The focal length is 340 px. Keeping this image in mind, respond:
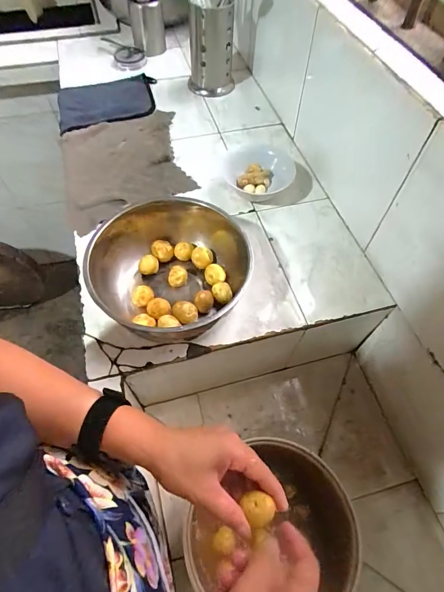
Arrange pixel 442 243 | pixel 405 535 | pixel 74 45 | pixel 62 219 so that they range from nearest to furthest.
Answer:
pixel 442 243, pixel 405 535, pixel 74 45, pixel 62 219

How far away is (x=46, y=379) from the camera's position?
0.314 meters

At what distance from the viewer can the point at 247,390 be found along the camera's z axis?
644 millimetres

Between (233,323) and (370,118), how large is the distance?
1.803 feet

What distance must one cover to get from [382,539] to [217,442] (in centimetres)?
43.1

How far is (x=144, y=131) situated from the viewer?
2.454 ft

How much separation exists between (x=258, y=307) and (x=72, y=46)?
2.804 ft

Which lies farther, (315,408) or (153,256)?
(315,408)

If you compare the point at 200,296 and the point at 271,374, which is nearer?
the point at 200,296

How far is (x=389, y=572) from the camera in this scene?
50.9 cm

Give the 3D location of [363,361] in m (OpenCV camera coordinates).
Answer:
(0.271, 0.128, 0.651)

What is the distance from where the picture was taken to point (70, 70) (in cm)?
93.2

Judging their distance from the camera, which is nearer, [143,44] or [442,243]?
[442,243]

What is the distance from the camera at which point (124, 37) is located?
91.2cm

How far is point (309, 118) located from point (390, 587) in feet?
2.980

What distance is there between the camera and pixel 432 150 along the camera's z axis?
1.383 feet

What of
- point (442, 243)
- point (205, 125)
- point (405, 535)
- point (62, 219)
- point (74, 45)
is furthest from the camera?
point (62, 219)

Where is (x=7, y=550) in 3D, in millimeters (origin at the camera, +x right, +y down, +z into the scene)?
(-104, 124, 159)

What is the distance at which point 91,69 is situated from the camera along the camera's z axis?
919mm

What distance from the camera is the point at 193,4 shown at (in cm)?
76.8

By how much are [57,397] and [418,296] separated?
0.505m

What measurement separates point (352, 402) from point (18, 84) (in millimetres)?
1107

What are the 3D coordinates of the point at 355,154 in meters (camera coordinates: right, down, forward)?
(0.280, -0.294, 0.731)
